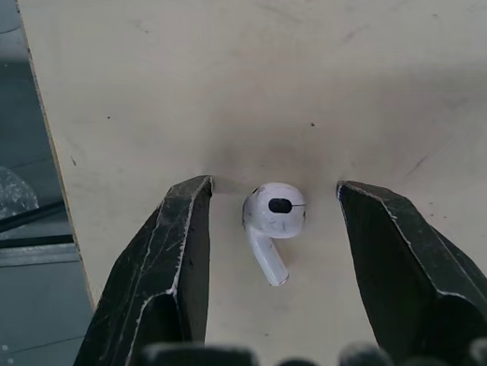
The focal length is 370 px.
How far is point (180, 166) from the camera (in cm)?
10.7
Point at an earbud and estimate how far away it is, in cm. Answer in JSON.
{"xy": [275, 207], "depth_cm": 10.6}
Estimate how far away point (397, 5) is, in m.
0.103
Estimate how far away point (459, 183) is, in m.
0.113
